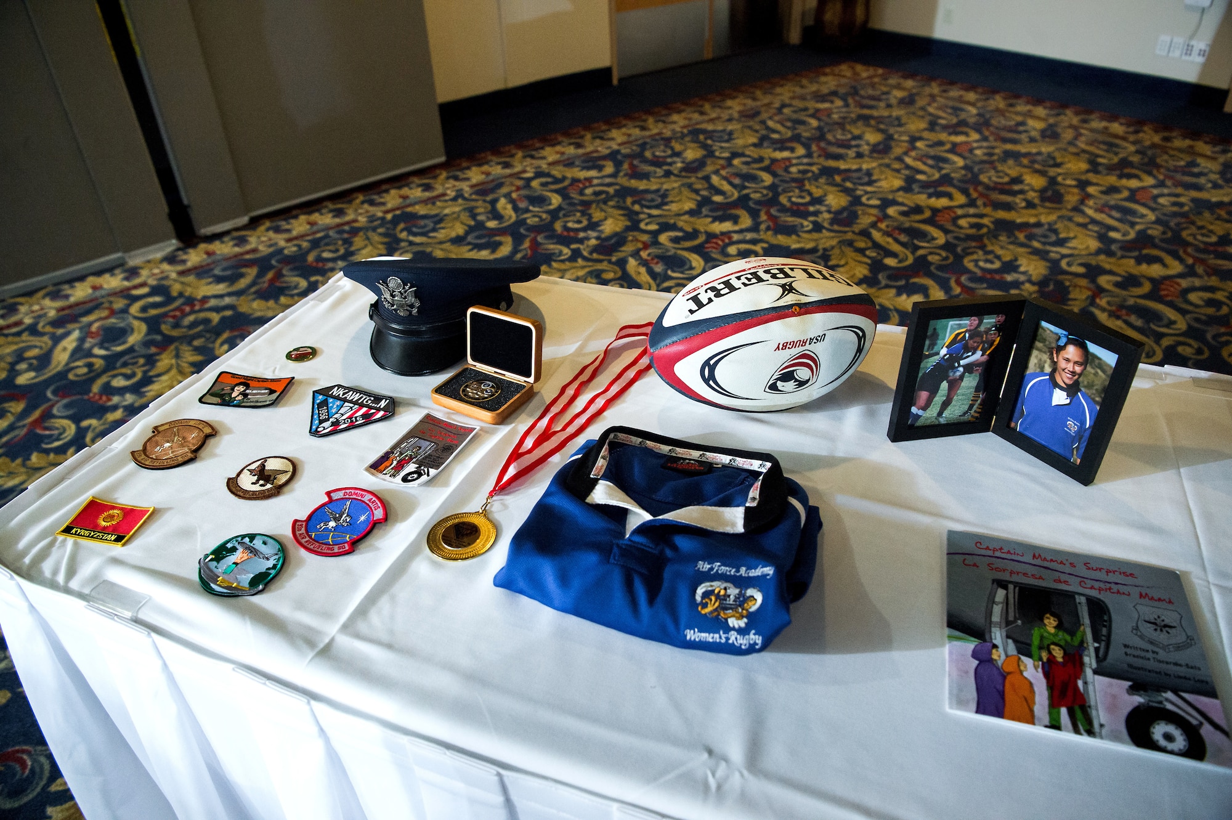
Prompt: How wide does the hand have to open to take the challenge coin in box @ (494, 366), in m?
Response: 0.099 m, roughly.

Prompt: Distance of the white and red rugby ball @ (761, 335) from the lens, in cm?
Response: Around 111.5 cm.

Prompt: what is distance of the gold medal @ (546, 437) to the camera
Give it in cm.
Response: Roughly 114.1 cm from the viewpoint.

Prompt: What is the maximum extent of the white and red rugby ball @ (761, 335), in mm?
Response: Roughly 267 mm at its longest.

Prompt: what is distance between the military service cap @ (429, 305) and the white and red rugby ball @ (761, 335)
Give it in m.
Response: 0.420 m

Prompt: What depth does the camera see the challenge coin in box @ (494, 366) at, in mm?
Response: Somewhere near 1230 mm.

